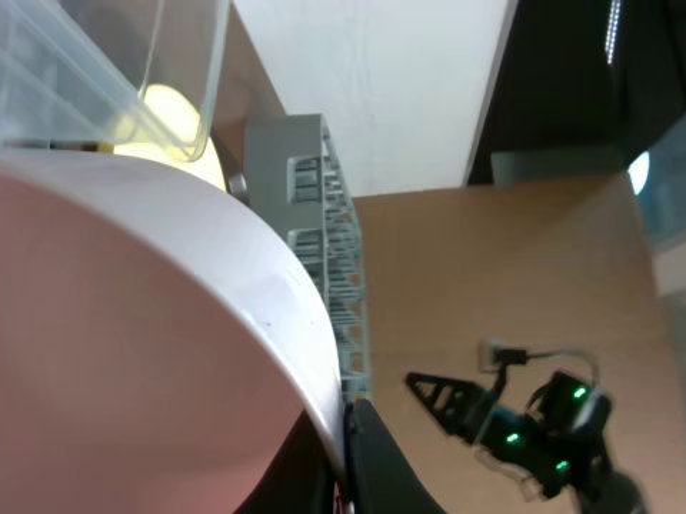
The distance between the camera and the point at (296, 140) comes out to 23.1 in.
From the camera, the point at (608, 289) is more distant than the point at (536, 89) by 9.8 in.
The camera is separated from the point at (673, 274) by 104.7 in.
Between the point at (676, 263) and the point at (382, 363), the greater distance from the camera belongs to the point at (676, 263).
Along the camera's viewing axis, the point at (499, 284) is 45.3 in out.
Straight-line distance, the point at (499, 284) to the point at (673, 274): 83.9 in.
